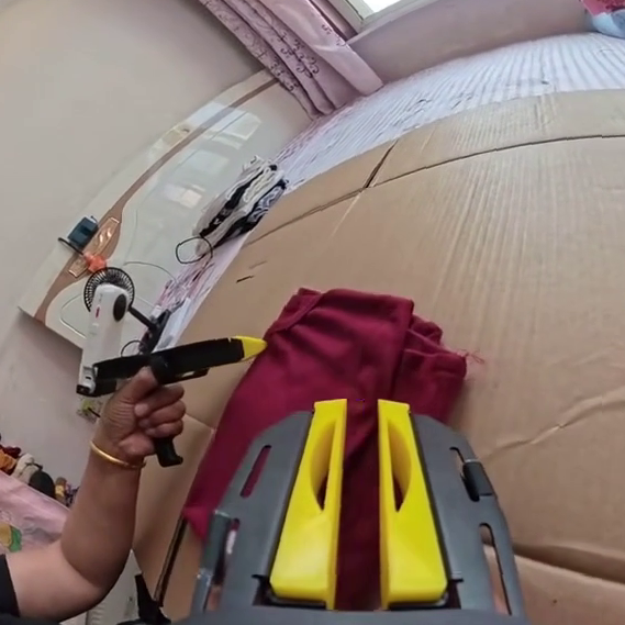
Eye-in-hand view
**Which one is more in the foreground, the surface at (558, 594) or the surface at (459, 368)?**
surface at (558, 594)

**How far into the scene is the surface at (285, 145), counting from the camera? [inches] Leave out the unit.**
107

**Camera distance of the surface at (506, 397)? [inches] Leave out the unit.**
9

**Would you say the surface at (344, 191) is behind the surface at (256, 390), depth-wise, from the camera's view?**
Yes

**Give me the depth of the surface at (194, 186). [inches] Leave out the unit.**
87

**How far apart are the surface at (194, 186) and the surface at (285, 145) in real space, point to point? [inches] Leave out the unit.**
39

